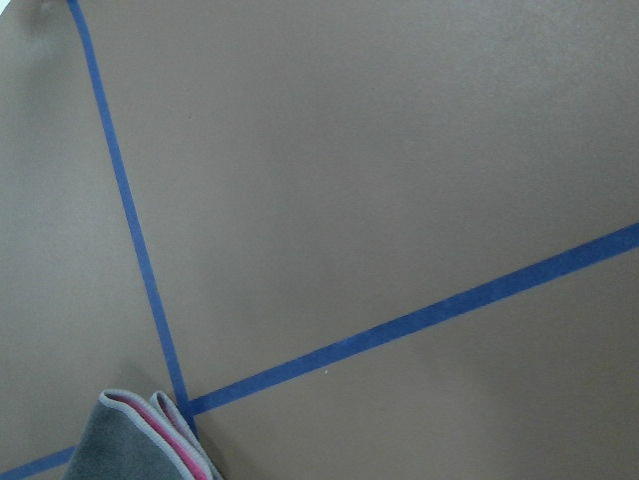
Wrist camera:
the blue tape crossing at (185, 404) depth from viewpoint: 305 millimetres.
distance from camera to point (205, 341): 303 millimetres.
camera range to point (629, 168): 210 millimetres.
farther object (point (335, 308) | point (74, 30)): Point (74, 30).
